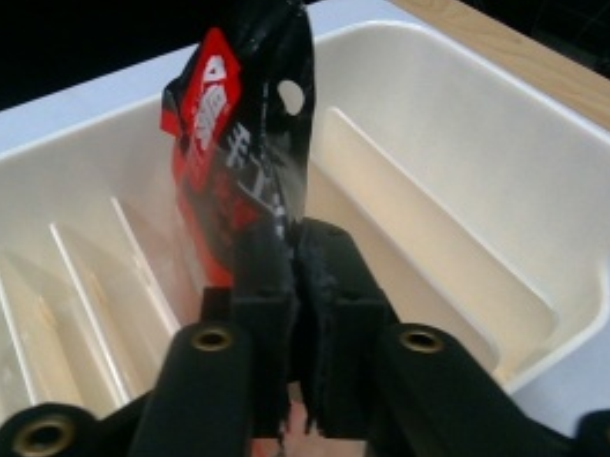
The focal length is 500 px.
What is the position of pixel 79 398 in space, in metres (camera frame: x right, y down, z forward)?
(-0.094, 0.071, 0.198)

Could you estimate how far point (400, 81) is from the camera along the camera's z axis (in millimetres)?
233

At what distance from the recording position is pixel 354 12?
40.9cm

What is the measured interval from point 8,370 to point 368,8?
1.199ft

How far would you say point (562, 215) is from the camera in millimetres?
194

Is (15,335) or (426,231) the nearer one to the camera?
(15,335)

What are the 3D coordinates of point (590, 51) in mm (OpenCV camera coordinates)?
(782, -490, 1518)

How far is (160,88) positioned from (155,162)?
0.162 m

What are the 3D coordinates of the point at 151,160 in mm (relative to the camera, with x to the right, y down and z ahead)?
(-62, -28, 198)

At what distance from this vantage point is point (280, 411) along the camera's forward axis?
0.082 metres

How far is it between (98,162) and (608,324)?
8.93 inches

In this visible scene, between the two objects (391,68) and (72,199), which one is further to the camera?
(391,68)

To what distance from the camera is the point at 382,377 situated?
72mm

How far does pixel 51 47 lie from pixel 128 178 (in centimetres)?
74.4

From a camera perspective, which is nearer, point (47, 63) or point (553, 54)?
point (553, 54)

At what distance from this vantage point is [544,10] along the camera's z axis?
138.8 centimetres

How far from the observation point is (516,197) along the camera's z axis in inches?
8.17

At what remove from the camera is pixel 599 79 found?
393mm

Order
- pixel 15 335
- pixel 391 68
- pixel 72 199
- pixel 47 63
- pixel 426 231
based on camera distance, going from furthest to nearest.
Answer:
pixel 47 63, pixel 391 68, pixel 426 231, pixel 72 199, pixel 15 335

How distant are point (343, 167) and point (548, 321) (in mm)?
107

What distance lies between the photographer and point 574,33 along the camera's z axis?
1436 millimetres

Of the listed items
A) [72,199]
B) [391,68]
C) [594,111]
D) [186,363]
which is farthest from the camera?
[594,111]
